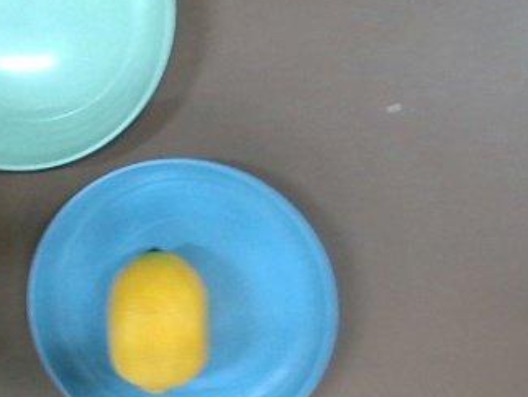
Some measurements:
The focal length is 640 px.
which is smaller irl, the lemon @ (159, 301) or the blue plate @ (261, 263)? lemon
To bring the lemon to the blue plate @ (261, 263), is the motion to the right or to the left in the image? right
